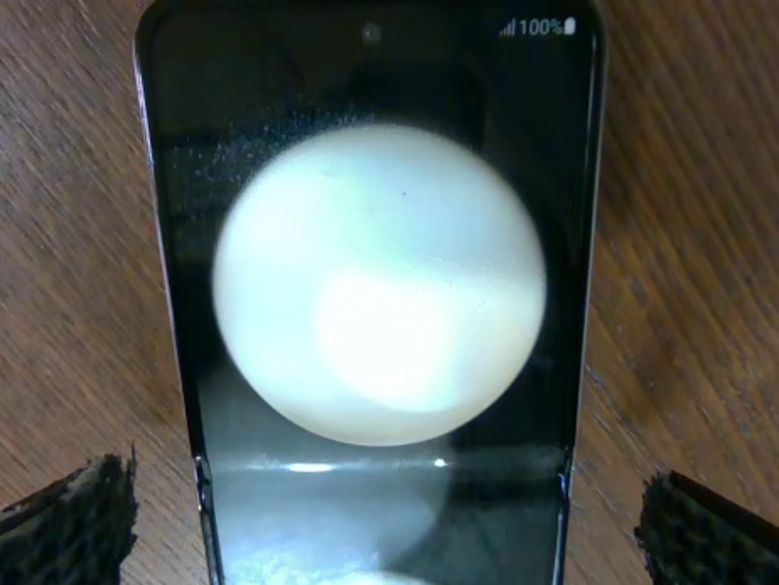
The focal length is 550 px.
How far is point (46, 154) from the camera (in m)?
0.097
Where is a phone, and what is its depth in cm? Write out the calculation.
Location: (381, 515)
Opposite edges: (169, 303), (585, 303)
Span in pixels = 585 - 169 = 416 px
True span ≈ 7.6 cm
Depth = focal length × true span / span in pixels = 550 × 7.6 / 416 = 10.0 cm
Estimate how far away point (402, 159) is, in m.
0.091
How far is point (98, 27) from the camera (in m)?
0.092
